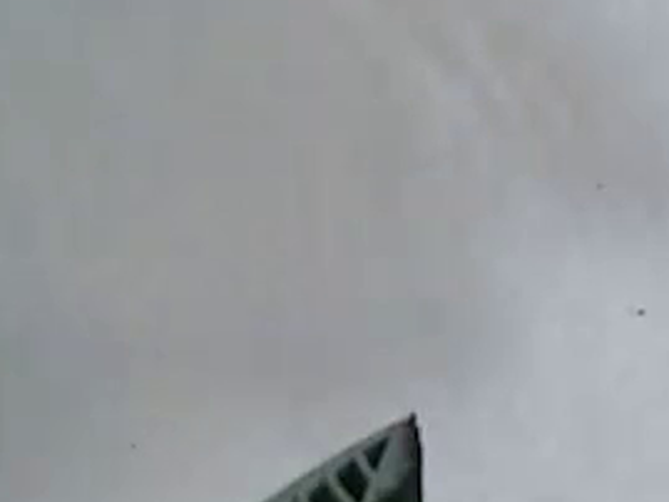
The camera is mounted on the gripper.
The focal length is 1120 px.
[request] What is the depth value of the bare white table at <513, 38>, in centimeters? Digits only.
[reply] 14.7
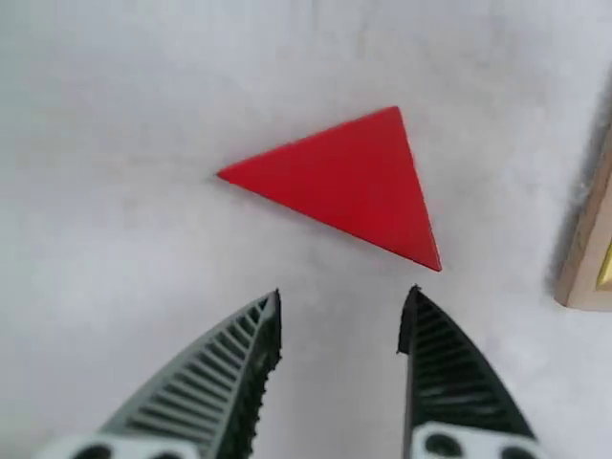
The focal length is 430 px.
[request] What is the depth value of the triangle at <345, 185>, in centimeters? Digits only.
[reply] 15.8
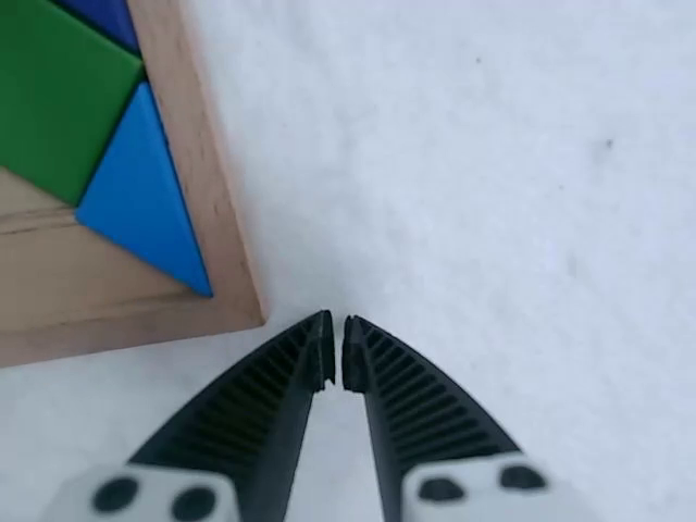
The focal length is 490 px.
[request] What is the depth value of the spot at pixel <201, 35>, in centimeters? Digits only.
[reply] 10.4
